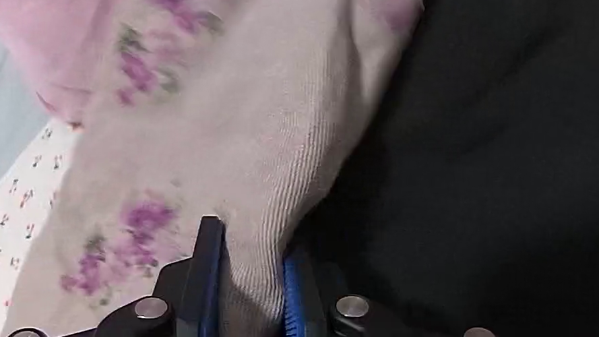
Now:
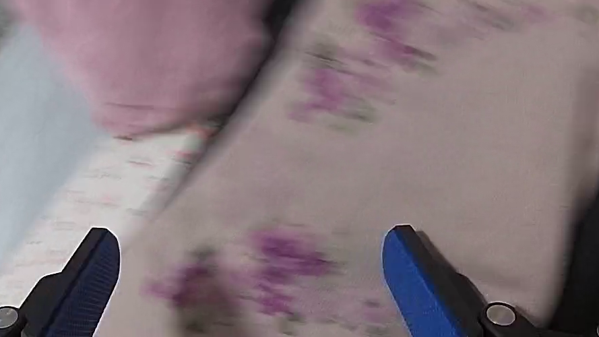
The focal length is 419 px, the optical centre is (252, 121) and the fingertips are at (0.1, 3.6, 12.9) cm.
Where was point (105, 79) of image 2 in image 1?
[46, 56]
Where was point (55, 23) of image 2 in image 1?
out of view
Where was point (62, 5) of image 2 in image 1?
out of view
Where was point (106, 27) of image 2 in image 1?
out of view
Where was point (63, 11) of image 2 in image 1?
out of view
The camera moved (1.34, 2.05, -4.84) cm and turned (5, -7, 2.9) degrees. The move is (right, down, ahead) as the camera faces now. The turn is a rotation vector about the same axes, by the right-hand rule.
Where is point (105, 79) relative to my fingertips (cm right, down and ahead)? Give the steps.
Match in image 1: (46, 56)
Lens distortion: large, but it has little effect on this depth
Corrected for the turn = (46, 56) rotated by (-5, 7, -2.9) degrees = (106, 104)
Shift in y = 104 − 79 = 25 px
Pixels from centre = 104 − 121 = -17 px
Depth = (focal length × move down − pixels from centre × move ahead) ÷ shift = (419 × 2.05 − (-17) × (-4.84)) ÷ 25 = (858.95 − 82.28) ÷ 25 = 776.67 ÷ 25 = 31.1 cm
Right of the camera ≈ -11.5 cm
Down from the camera ≈ -3.3 cm
From the fingertips = (right, down, depth) − fingertips = (-11.5, -3.3, 31.1) − (0.1, 3.6, 12.9) = (-11.6, -6.9, 18.2) cm
Between the fingers? no
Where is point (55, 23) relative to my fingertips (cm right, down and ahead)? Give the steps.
Match in image 1: out of view, so can't triangulate
Depth by eye ≈ 29.9 cm
Right of the camera ≈ -15.6 cm
Down from the camera ≈ -7.8 cm
From the fingertips = (right, down, depth) − fingertips = (-15.6, -7.8, 29.9) − (0.1, 3.6, 12.9) = (-15.7, -11.4, 17.0) cm
Between the fingers? no
